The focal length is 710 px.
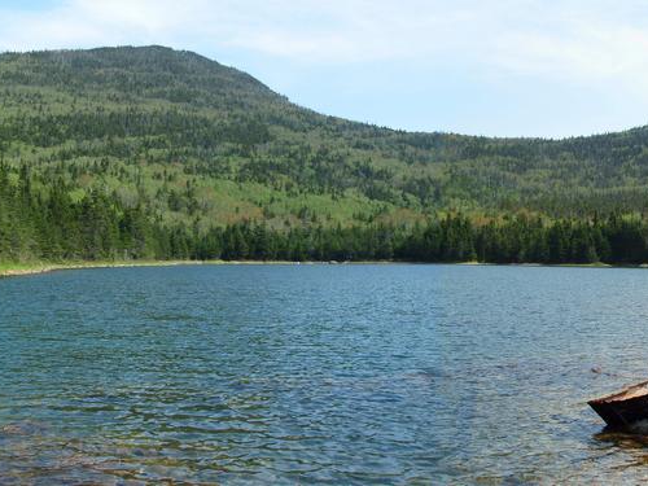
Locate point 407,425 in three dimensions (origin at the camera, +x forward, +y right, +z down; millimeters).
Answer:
(22453, 2701, 5860)

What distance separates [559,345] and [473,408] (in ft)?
57.6

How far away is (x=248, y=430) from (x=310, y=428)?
192 cm

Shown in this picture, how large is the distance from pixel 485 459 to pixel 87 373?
19.4 meters

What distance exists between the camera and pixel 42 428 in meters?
22.3

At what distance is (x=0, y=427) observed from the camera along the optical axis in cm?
2238

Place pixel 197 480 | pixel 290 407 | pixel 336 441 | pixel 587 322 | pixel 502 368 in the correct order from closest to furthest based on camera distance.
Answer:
pixel 197 480 → pixel 336 441 → pixel 290 407 → pixel 502 368 → pixel 587 322

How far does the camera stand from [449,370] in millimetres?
32736

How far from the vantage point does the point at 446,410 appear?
24.5 metres

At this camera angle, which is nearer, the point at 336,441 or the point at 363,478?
the point at 363,478

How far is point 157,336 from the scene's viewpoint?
45538 millimetres

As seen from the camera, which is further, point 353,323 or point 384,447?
point 353,323

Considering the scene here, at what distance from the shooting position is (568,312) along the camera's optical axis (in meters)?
61.5

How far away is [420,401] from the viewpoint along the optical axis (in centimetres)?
2604

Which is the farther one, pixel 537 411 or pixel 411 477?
pixel 537 411

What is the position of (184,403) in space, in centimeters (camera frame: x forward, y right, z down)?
(2585, -493, 576)

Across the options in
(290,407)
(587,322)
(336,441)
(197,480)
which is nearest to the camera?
(197,480)

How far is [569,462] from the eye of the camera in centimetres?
1822

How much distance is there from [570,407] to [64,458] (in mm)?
16235

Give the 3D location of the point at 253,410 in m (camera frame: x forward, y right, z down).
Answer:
(24.92, -2.41, 5.82)

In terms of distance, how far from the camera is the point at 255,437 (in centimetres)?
2133

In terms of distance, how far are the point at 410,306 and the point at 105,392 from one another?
47.0 m

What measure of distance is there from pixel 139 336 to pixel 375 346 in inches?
599
